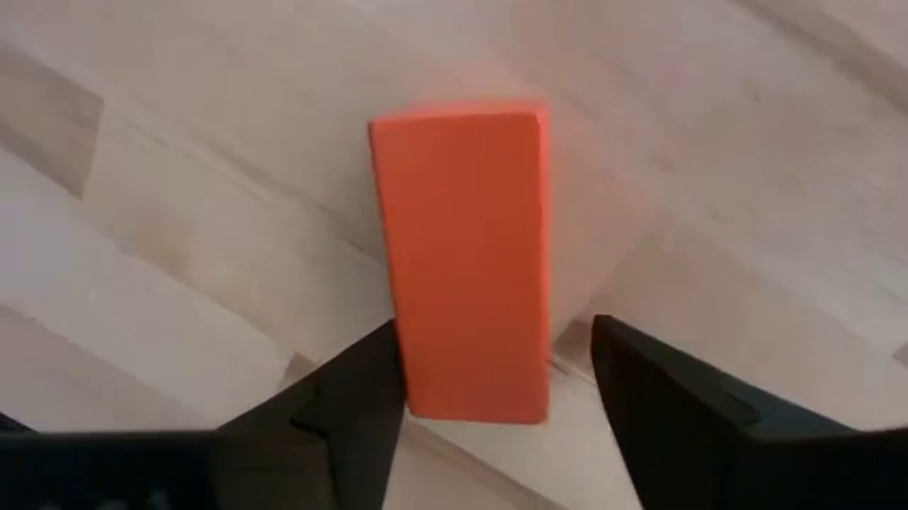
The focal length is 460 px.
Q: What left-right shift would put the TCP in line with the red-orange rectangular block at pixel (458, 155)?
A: left 11 millimeters
